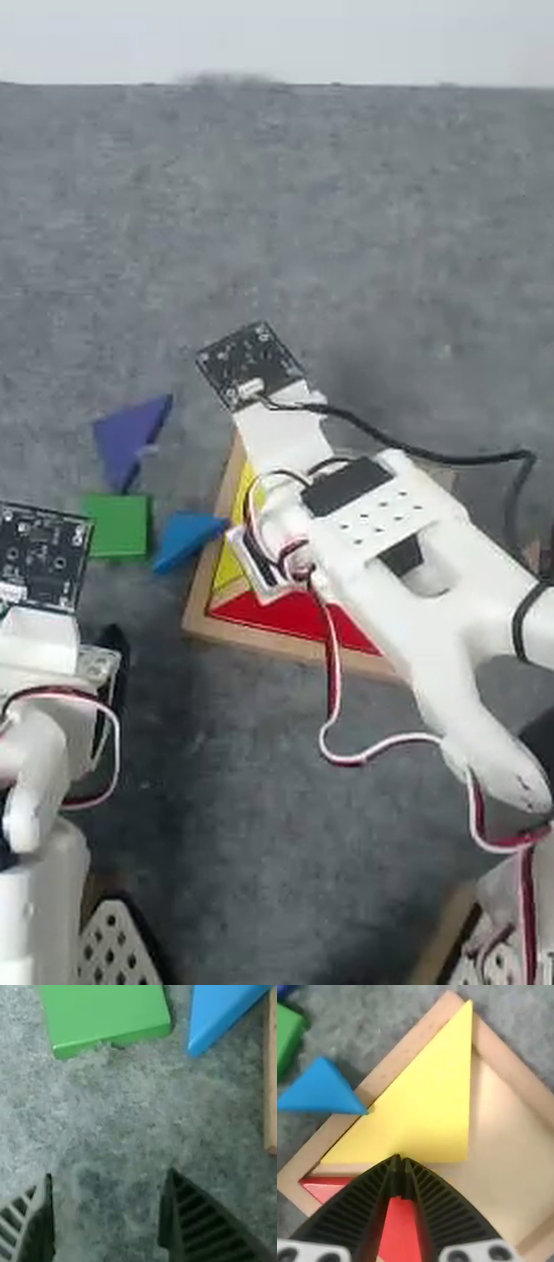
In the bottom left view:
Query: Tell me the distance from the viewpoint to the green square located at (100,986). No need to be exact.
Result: 0.15 m
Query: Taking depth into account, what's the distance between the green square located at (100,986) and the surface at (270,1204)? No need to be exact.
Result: 0.08 m
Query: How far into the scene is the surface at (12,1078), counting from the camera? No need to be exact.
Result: 0.16 m
